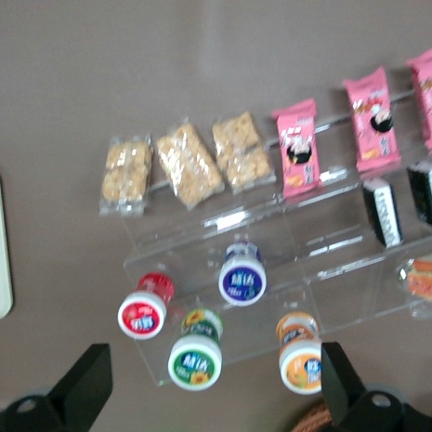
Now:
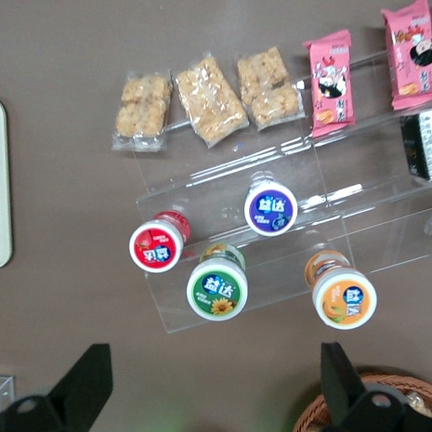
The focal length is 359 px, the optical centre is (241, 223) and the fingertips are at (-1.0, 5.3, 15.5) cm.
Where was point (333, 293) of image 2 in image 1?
[295, 364]
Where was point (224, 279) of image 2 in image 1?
[199, 356]
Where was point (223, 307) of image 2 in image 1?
[200, 379]
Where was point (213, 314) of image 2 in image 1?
[192, 384]
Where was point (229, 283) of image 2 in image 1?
[204, 360]
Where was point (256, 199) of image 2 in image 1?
[229, 274]
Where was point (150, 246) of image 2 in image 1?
[136, 317]
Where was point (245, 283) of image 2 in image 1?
[219, 358]
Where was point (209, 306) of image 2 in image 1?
[188, 378]
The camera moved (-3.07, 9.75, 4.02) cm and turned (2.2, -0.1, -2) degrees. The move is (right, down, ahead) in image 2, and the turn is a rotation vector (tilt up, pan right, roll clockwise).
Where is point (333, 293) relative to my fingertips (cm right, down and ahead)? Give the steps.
In image 1: (295, 364)
Lens distortion: small
Corrected for the turn = (295, 364) rotated by (-2.2, 0.1, 2) degrees = (291, 382)
Disparity in y = 382 - 293 = 89 px
Pixels from centre = 382 - 223 = 159 px
Depth = (focal length · move down - pixels from centre · move ahead) / disparity = (359 · 9.75 - 159 · 4.02) / 89 = (3500.25 - 639.18) / 89 = 2861.07 / 89 = 32.1 cm
Right of the camera = (x - centre x) · depth / focal length = (333 - 241) · 32.1 / 359 = 8.2 cm
Down from the camera = (y - centre y) · depth / focal length = (293 - 223) · 32.1 / 359 = 6.3 cm
Offset = (right, down, depth) - fingertips = (8.2, 6.3, 32.1) - (-1.0, 5.3, 15.5) = (9.2, 1.0, 16.6) cm
Is that point where the fingertips would close? no
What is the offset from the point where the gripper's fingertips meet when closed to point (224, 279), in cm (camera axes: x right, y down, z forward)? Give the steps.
In image 1: (199, 356)
Lens distortion: small
Corrected for the turn = (199, 356) rotated by (-2.2, 0.1, 2) degrees = (194, 370)
Disparity in y = 370 - 279 = 91 px
Pixels from centre = 370 - 223 = 147 px
Depth = (focal length · move down - pixels from centre · move ahead) / disparity = (359 · 9.75 - 147 · 4.02) / 91 = (3500.25 - 590.94) / 91 = 2909.31 / 91 = 32.0 cm
Right of the camera = (x - centre x) · depth / focal length = (224 - 241) · 32.0 / 359 = -1.5 cm
Down from the camera = (y - centre y) · depth / focal length = (279 - 223) · 32.0 / 359 = 5.0 cm
Offset = (right, down, depth) - fingertips = (-1.5, 5.0, 32.0) - (-1.0, 5.3, 15.5) = (-0.5, -0.3, 16.5) cm
Is that point where the fingertips would close? no
